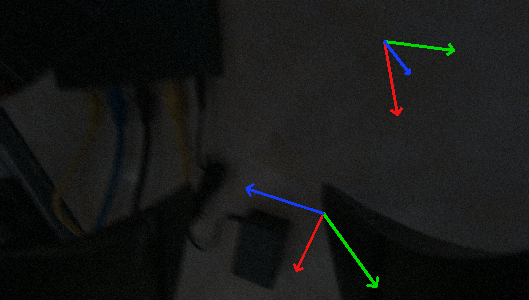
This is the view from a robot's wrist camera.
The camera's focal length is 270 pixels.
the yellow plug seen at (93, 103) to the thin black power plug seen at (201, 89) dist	113 millimeters
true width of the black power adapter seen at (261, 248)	35 millimeters
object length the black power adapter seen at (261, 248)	53 millimeters
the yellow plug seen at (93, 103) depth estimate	244 millimeters
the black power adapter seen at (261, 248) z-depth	200 millimeters
